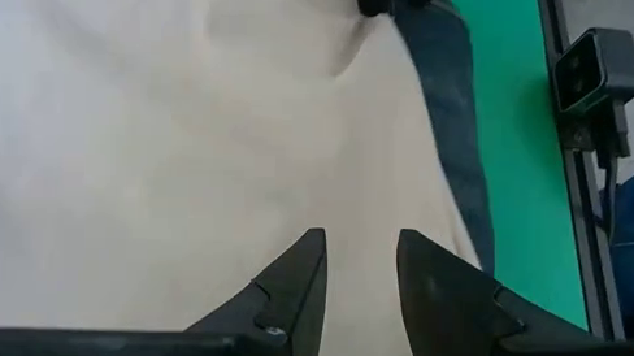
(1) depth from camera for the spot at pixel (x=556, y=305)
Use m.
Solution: 0.265 m
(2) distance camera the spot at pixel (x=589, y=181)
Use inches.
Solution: 11.6 in
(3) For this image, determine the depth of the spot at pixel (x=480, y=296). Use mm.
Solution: 69 mm
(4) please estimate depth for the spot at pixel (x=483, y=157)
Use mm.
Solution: 301 mm
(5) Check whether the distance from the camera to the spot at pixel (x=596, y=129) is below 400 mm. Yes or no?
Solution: Yes
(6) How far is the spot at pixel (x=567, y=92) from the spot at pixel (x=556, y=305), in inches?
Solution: 5.8 in
